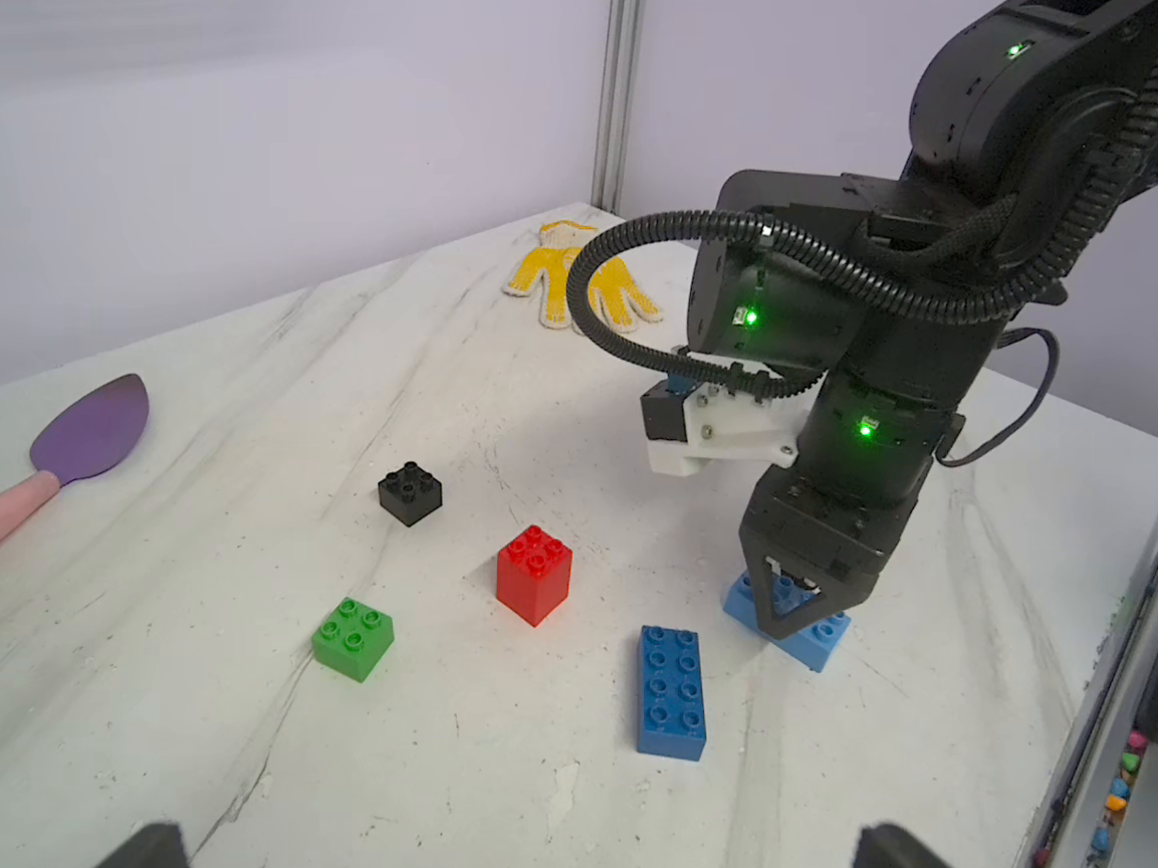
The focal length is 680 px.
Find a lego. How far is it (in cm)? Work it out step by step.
Position in the image: (533, 575)
Edges: (503, 605), (563, 544)
Size in pixels = sqrt((563 - 503)^2 + (605 - 544)^2) = 86 px
True size ≈ 5.3 cm
Depth = focal length * true size / size in pixels = 680 * 5.3 / 86 = 41.9 cm
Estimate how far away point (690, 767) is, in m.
0.350
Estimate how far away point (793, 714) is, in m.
0.376
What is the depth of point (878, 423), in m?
0.305
